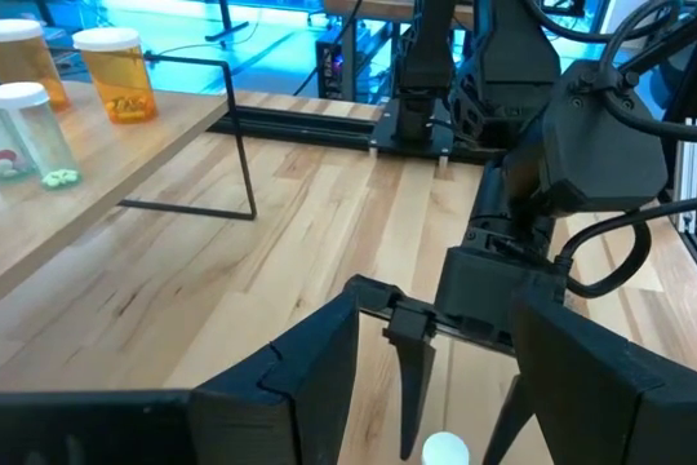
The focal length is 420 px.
TCP lateral offset to the white cap seen at (102, 39) - Left 24 cm.
the white cap seen at (102, 39) forward offset from the jaw tips along the gripper's axis - 25 cm.
the white cap seen at (102, 39) vertical misalignment, end effector frame - Up 9 cm.
